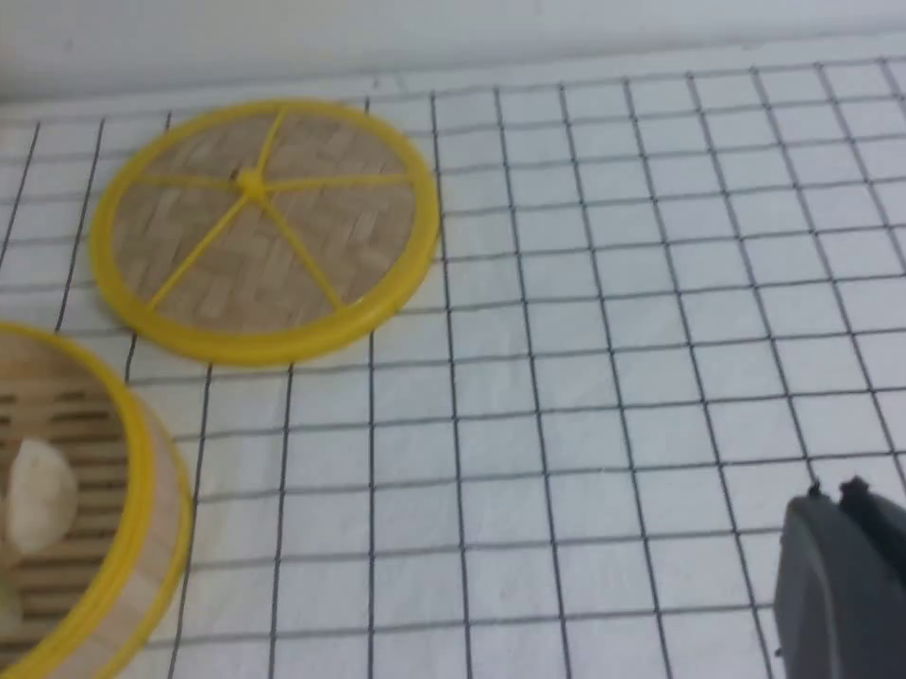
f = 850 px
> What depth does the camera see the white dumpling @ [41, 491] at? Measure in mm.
429 mm.
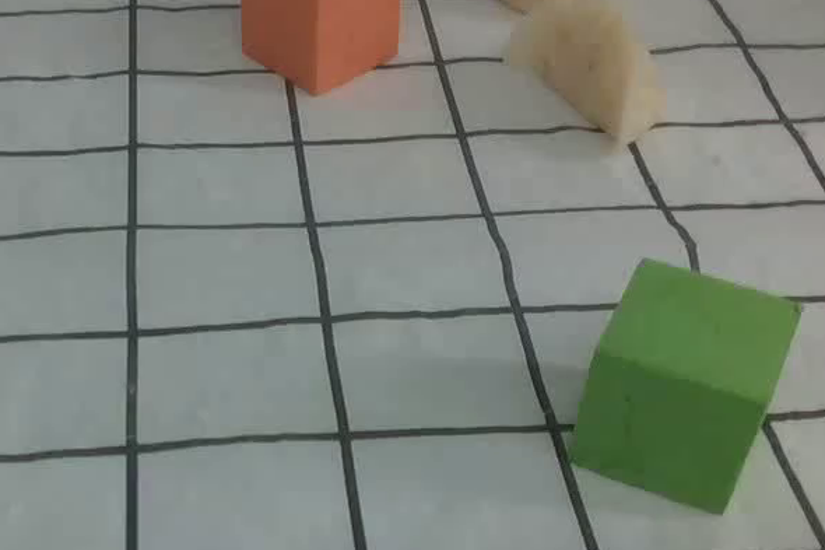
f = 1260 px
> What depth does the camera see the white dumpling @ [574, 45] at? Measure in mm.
381 mm.
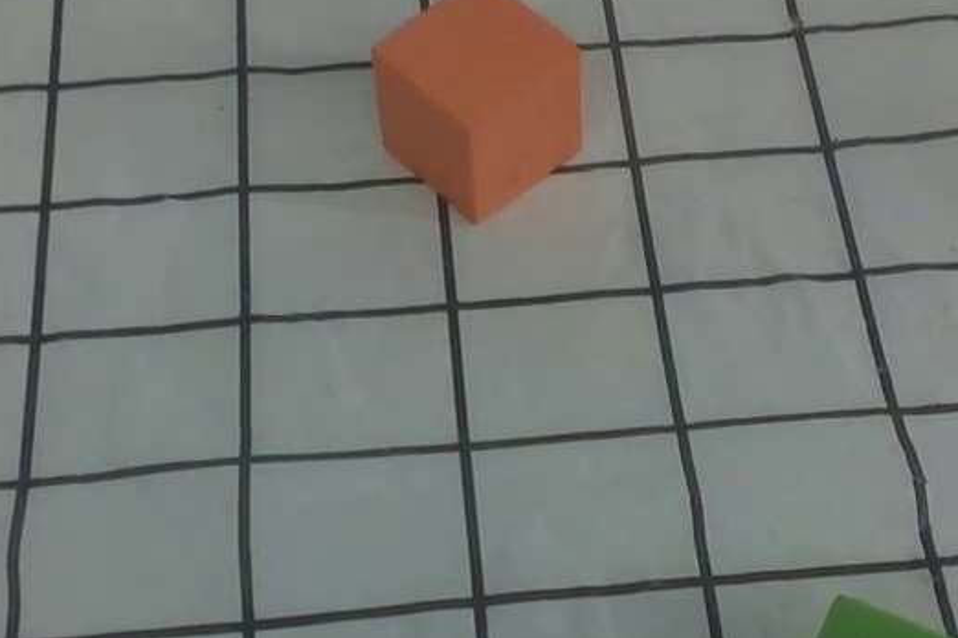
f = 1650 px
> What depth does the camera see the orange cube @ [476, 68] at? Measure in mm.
379 mm.
